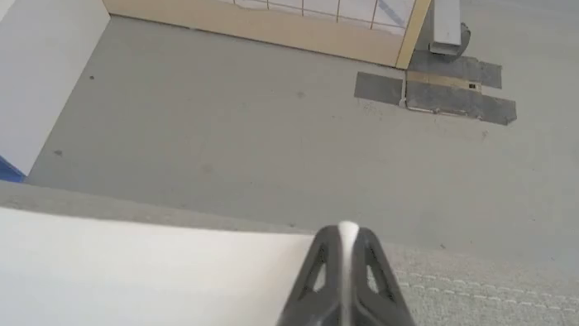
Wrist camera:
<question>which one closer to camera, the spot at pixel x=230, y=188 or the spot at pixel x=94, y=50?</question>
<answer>the spot at pixel x=230, y=188</answer>
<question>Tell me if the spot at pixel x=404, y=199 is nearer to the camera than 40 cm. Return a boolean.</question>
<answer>false</answer>
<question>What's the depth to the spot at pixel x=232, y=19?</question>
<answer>63.7 cm</answer>
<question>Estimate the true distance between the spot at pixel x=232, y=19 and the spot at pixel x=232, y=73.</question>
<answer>7.8 cm</answer>
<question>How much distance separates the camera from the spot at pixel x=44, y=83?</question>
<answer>57.5 cm</answer>
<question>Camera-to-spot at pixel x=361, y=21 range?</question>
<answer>58.1 cm</answer>
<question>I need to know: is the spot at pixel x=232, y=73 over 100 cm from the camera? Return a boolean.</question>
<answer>false</answer>
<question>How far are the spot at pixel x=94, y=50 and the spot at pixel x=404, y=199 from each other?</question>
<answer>51.9 cm</answer>
